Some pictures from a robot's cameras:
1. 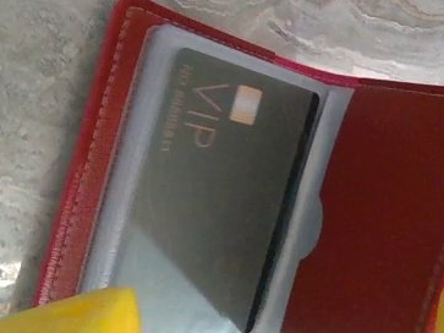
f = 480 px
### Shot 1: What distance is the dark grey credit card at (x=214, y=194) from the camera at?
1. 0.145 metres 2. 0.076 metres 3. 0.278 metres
1

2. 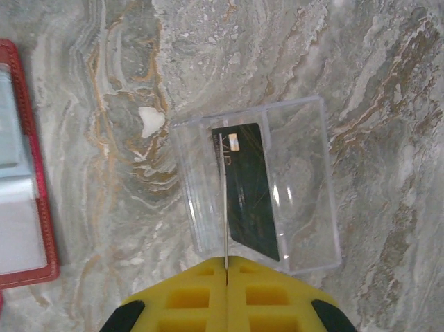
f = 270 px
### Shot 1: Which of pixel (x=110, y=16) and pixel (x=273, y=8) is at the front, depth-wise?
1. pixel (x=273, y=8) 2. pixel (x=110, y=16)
2

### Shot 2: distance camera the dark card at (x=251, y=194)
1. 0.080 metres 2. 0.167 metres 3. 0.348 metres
2

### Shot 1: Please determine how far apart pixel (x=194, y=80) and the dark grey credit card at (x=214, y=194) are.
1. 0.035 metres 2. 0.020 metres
1

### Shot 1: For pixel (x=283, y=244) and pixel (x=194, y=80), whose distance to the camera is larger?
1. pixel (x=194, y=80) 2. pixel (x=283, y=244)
2

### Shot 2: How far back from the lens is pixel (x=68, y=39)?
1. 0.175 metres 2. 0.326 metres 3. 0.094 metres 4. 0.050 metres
1

